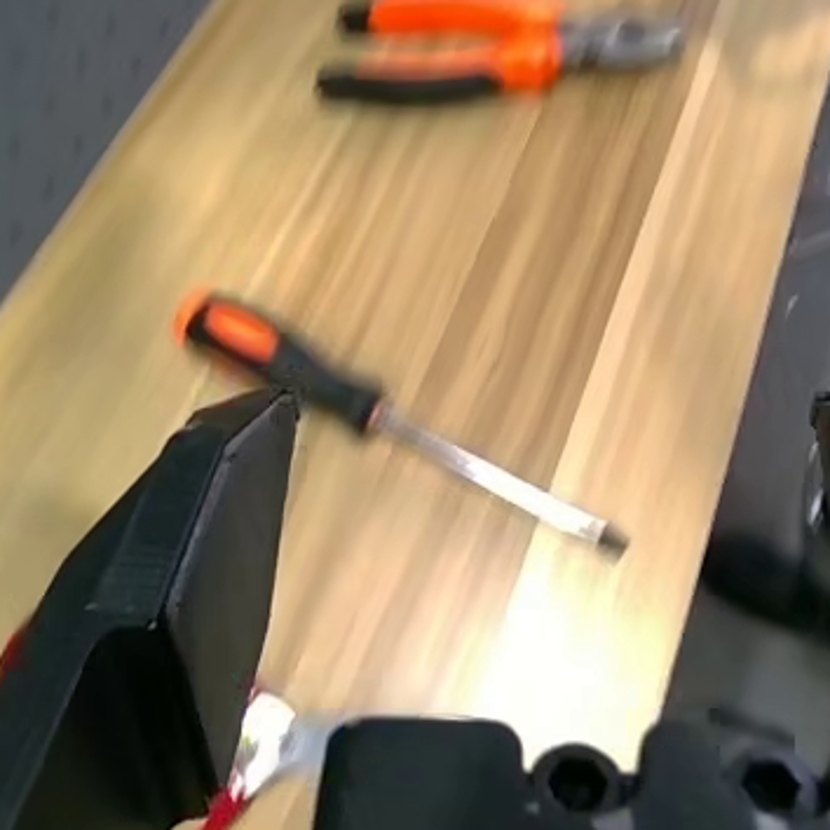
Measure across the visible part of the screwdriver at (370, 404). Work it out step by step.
Real size ~ 17.6 cm
Edge pixels: (183, 307), (622, 535)
Apparent size = sqrt((622 - 183)**2 + (535 - 307)**2) = 495 px
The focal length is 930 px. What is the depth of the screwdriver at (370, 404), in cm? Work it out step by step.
Depth = focal length * real size / apparent size = 930 * 17.6 / 495 = 33.1 cm
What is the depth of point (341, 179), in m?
0.381
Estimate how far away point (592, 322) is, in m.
0.334
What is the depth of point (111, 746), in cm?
7.9
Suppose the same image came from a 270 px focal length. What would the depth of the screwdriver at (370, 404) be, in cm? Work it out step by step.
Depth = focal length * real size / apparent size = 270 * 17.6 / 495 = 9.6 cm
